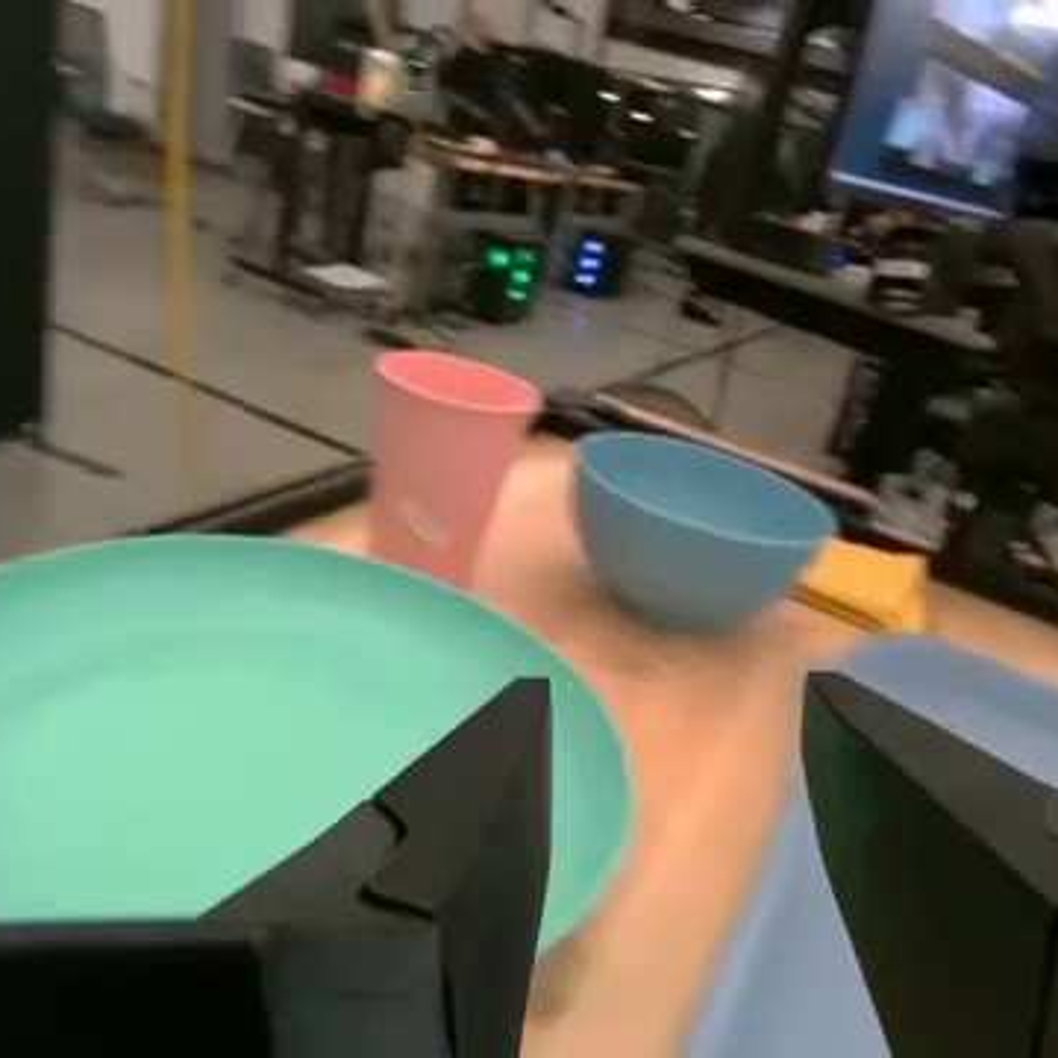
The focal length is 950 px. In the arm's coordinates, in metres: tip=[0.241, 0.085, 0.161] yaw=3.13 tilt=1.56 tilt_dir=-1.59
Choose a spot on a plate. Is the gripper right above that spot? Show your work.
Plate: pixel (195, 721)
Where the gripper would land: below the image
Offset right in the image: about -0.114 m
Offset up in the image: about 0.210 m
Image right, in the arm's axes = (cos(yaw), sin(yaw)) = (cos(3.13), sin(3.13)) = (-1.000, 0.012)
Image up, in the arm's axes = (-sin(yaw), cos(yaw)) = (-0.012, -1.000)
Move = offset right * image right + offset up * image up = -0.114 * (-1.000, 0.012) + 0.210 * (-0.012, -1.000) = (0.111, -0.211) m
New position = tip + move = (0.241, 0.085) + (0.111, -0.211) = (0.352, -0.126) m
Length of the move = sqrt(0.111^2 + (-0.211)^2) = 0.238 m
Lined up (within 0.02 m)? 0.238 >= 0.02, so no
